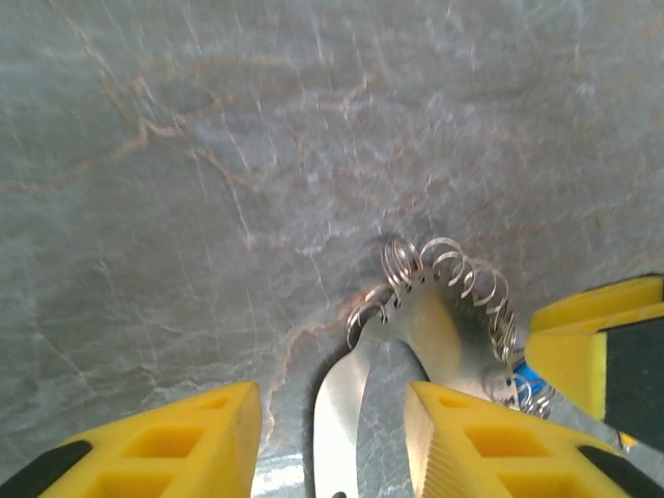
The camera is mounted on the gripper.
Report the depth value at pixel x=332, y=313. Depth: 173 mm.
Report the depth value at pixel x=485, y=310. Depth: 222 mm.
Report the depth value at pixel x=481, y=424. Depth: 71 mm.
